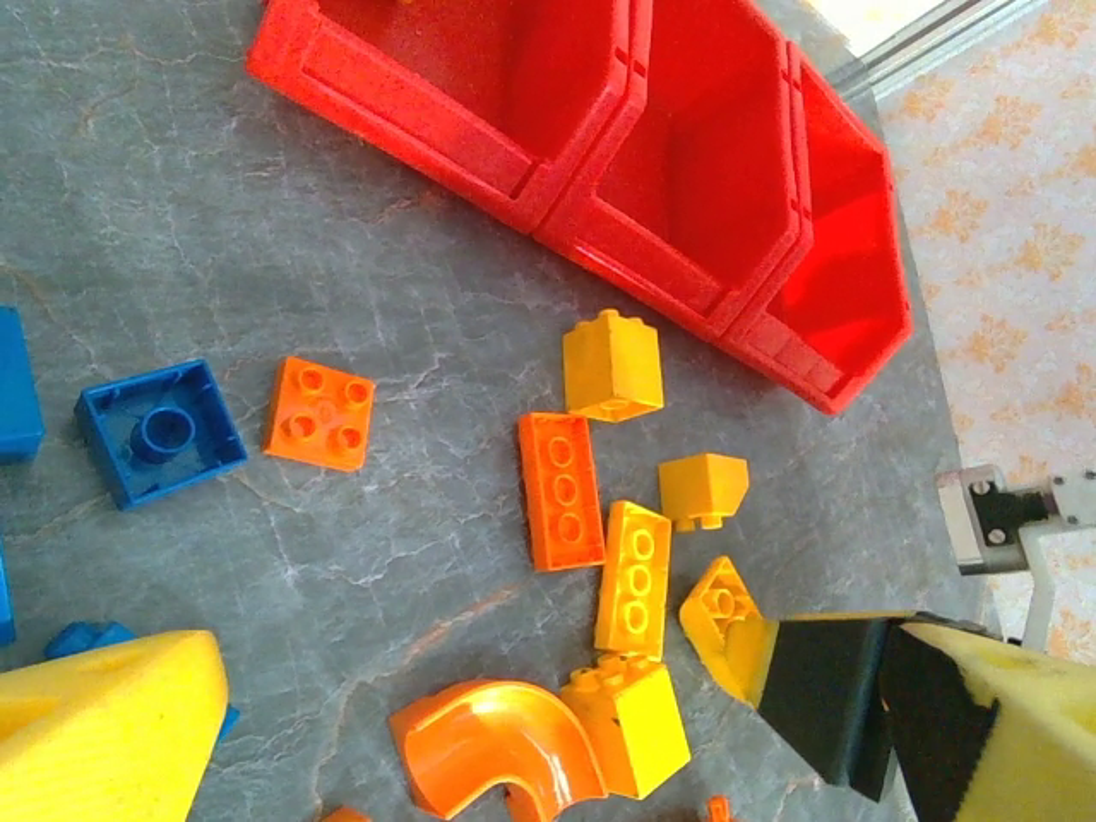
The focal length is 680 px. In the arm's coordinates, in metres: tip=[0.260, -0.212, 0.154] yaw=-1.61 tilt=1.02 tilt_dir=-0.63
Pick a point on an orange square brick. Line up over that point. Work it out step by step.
Orange square brick: at (321, 410)
Spot straight below the gripper: (224, 654)
Error right in the image ≈ 0.016 m
Error up in the image ≈ 0.076 m
Image right, in the arm's axes = (cos(yaw), sin(yaw)) = (cos(-1.61), sin(-1.61)) = (-0.039, -0.999)
Image up, in the arm's axes = (-sin(yaw), cos(yaw)) = (0.999, -0.039)
Move = error right × image right + error up × image up = 0.016 × (-0.039, -0.999) + 0.076 × (0.999, -0.039) = (0.075, -0.019) m
Target = tip + move = (0.260, -0.212) + (0.075, -0.019) = (0.335, -0.231) m
Distance to move = √(0.075² + (-0.019)²) = 0.077 m
Lined up to begin with (within 0.02 m)? 0.077 ≥ 0.02, so no
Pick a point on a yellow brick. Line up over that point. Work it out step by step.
Yellow brick: at (610, 351)
Spot straight below the gripper: (224, 654)
Error right in the image ≈ 0.131 m
Error up in the image ≈ 0.122 m
Image right, in the arm's axes = (cos(yaw), sin(yaw)) = (cos(-1.61), sin(-1.61)) = (-0.039, -0.999)
Image up, in the arm's axes = (-sin(yaw), cos(yaw)) = (0.999, -0.039)
Move = error right × image right + error up × image up = 0.131 × (-0.039, -0.999) + 0.122 × (0.999, -0.039) = (0.117, -0.136) m
Target = tip + move = (0.260, -0.212) + (0.117, -0.136) = (0.377, -0.348) m
Distance to move = √(0.117² + (-0.136)²) = 0.179 m
Lined up to begin with (within 0.02 m)? 0.179 ≥ 0.02, so no
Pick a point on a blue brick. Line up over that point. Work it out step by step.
Blue brick: at (158, 428)
Spot straight below the gripper: (224, 654)
Error right in the image ≈ -0.031 m
Error up in the image ≈ 0.059 m
Image right, in the arm's axes = (cos(yaw), sin(yaw)) = (cos(-1.61), sin(-1.61)) = (-0.039, -0.999)
Image up, in the arm's axes = (-sin(yaw), cos(yaw)) = (0.999, -0.039)
Move = error right × image right + error up × image up = -0.031 × (-0.039, -0.999) + 0.059 × (0.999, -0.039) = (0.060, 0.029) m
Target = tip + move = (0.260, -0.212) + (0.060, 0.029) = (0.320, -0.183) m
Distance to move = √(0.060² + 0.029²) = 0.067 m
Lined up to begin with (within 0.02 m)? 0.067 ≥ 0.02, so no
